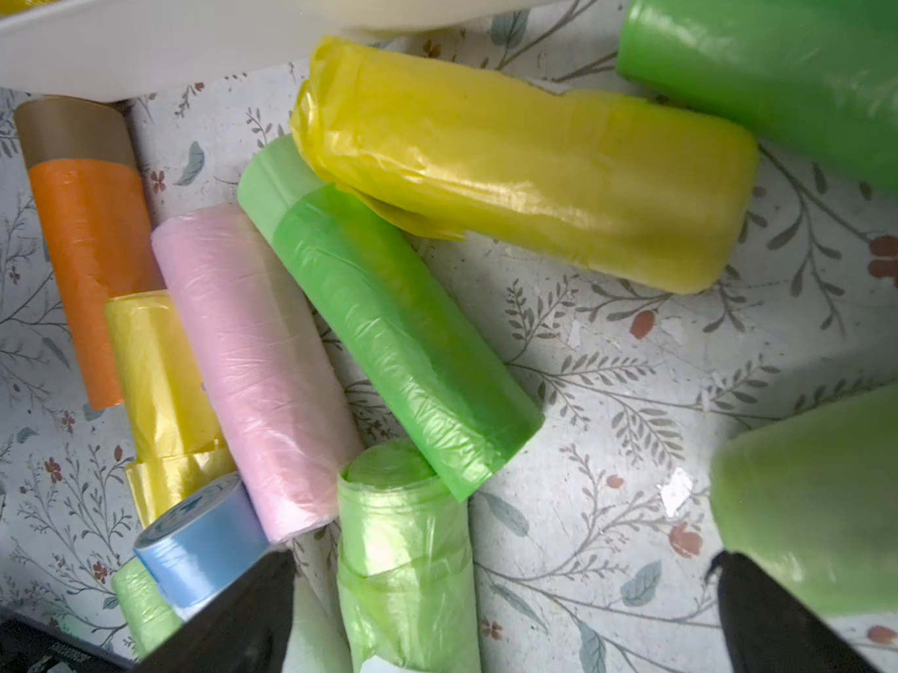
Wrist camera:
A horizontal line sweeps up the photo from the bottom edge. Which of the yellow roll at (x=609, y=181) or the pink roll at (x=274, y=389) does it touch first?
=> The pink roll.
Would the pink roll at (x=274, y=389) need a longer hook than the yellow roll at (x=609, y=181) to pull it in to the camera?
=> Yes.
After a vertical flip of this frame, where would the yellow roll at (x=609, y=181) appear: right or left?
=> Right.
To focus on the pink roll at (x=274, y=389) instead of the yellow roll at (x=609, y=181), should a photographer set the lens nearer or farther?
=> Farther.
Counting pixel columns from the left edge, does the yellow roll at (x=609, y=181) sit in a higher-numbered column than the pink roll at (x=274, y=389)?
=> Yes.
